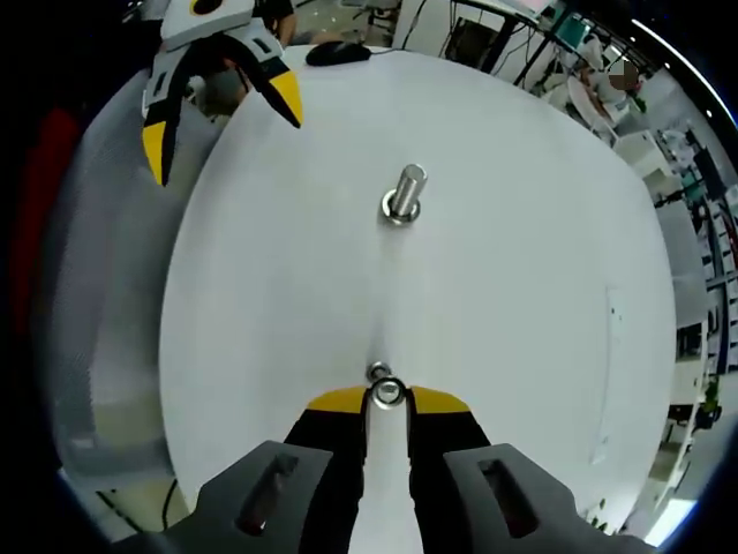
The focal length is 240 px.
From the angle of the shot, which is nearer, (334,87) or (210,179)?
(210,179)

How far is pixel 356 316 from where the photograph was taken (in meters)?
0.20

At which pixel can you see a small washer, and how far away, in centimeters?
(389, 392), 12.4 centimeters

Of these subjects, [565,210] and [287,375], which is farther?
[565,210]

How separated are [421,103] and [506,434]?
0.42 metres

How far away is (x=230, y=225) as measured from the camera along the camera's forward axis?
0.20m

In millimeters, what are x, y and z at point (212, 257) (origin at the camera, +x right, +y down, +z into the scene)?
(-158, -23, 196)

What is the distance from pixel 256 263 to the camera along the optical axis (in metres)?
0.20

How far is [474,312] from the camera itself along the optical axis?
21.4cm

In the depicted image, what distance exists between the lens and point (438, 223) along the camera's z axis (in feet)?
0.75

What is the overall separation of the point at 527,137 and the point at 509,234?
0.697 ft

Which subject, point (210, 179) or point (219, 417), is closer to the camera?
point (219, 417)

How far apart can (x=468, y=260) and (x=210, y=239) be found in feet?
0.84

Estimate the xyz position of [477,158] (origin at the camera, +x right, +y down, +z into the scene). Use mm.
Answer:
(124, -153, 259)

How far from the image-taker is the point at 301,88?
259mm

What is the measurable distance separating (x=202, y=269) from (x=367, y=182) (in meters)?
0.18

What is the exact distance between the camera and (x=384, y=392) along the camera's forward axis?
0.12m

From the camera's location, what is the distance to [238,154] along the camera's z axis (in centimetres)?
22.3
